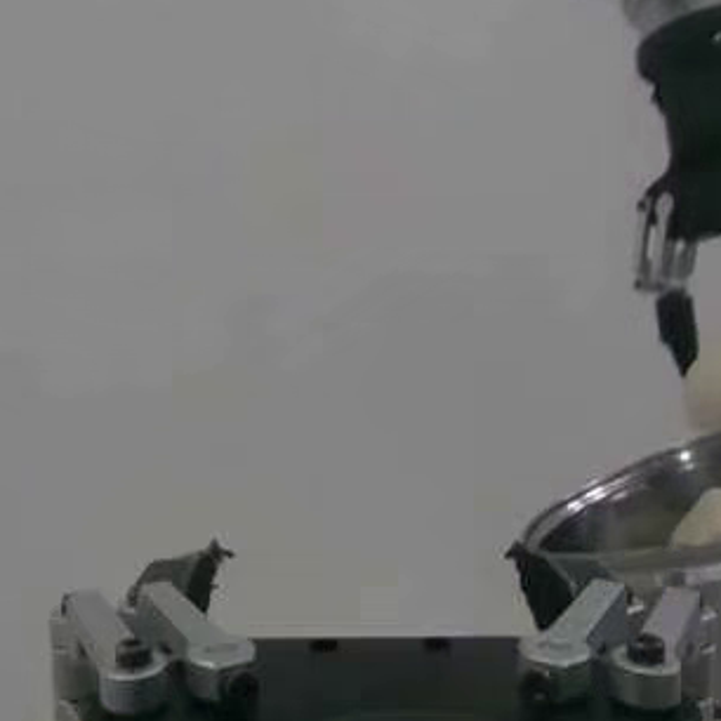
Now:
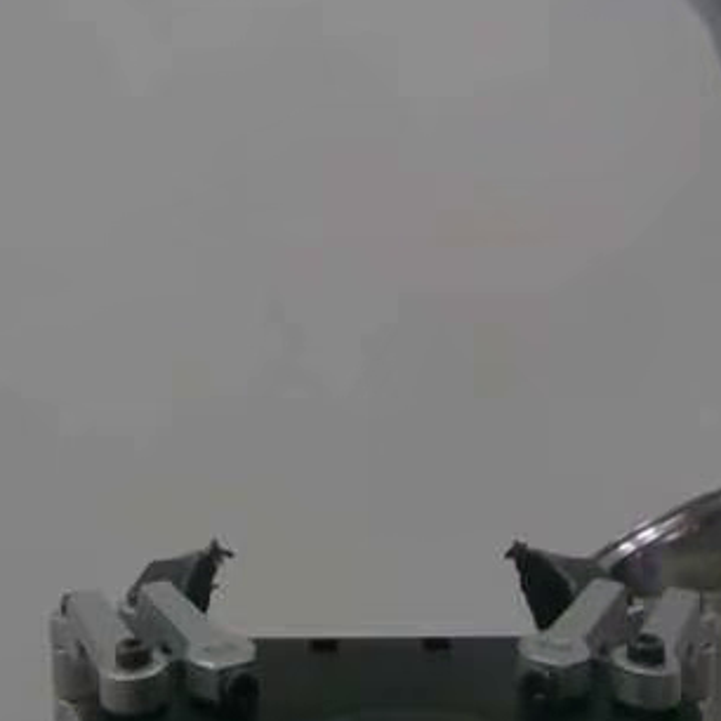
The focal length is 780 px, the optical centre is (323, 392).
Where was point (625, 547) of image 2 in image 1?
[573, 506]
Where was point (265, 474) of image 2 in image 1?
[213, 431]
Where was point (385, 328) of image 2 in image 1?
[339, 284]
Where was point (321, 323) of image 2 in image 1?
[273, 277]
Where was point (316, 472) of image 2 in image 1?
[266, 429]
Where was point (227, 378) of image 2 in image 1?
[175, 331]
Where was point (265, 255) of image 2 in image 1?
[216, 205]
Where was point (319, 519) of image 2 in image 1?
[268, 477]
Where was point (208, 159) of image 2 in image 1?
[158, 102]
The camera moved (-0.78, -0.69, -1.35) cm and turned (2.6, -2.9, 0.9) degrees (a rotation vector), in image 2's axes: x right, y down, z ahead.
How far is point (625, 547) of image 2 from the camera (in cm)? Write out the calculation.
Match in image 1: (573, 506)
Lens distortion: small
With the camera's turn undone = (573, 506) rotated by (-2.6, 2.9, -0.9) degrees = (622, 540)
Shift in y = 540 − 547 = -7 px, too small to triangulate
Depth by eye ≈ 51.0 cm
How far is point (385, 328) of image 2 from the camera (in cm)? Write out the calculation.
Match in image 1: (339, 284)
Lens distortion: small
With the camera's turn undone = (339, 284) rotated by (-2.6, 2.9, -0.9) degrees = (377, 319)
Shift in y = 319 − 328 = -9 px, too small to triangulate
Depth by eye ≈ 70.4 cm
